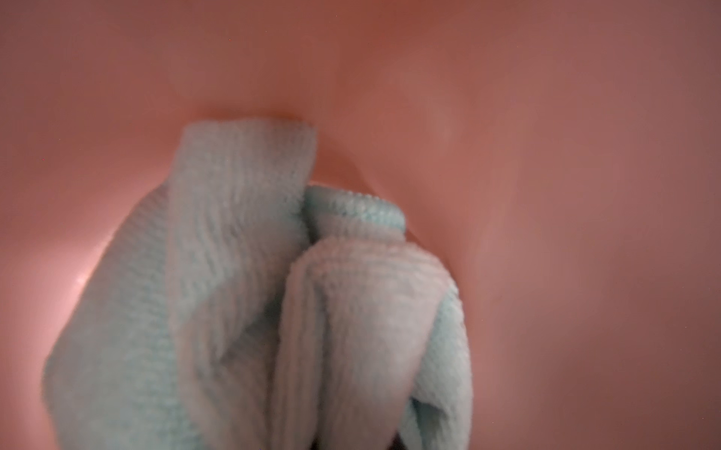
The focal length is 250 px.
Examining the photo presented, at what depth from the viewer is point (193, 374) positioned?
0.064 meters

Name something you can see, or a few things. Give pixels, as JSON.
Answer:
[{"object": "bunched light blue cloth", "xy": [233, 272]}, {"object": "pink inner wall", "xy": [546, 156]}]
